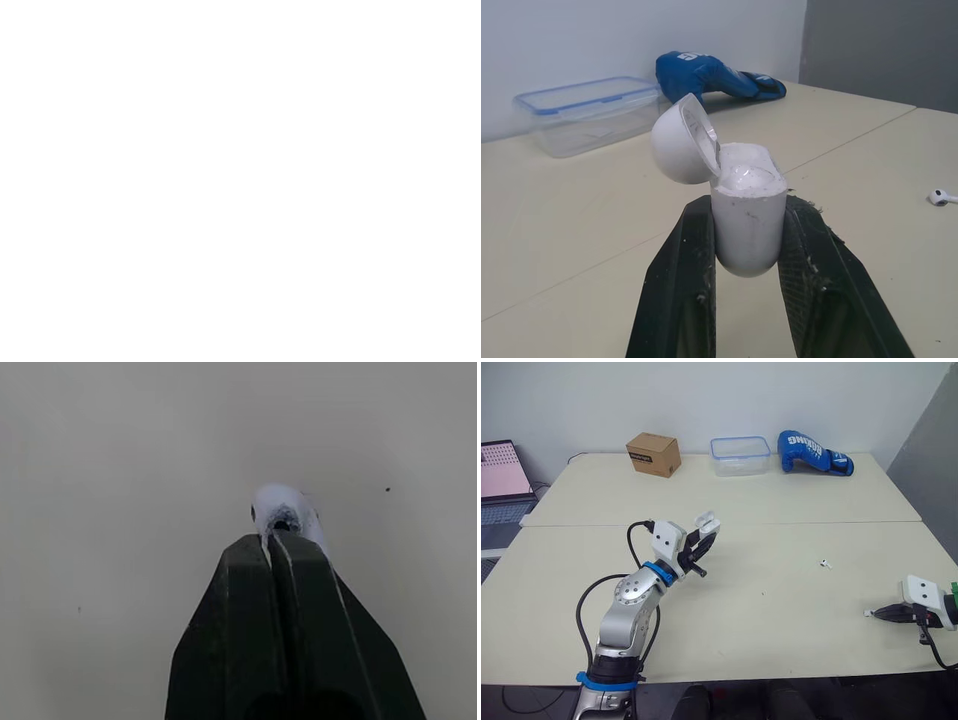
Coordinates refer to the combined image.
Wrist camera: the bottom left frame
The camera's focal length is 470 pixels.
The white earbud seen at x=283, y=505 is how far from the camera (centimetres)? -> About 10.6 centimetres.
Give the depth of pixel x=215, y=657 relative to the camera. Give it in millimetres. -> About 63 millimetres.
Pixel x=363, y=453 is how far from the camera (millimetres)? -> About 112 millimetres.
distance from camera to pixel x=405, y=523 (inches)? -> About 4.4 inches.
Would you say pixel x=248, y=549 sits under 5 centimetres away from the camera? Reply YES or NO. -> NO.
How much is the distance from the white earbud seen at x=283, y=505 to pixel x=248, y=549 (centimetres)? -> About 2.8 centimetres.
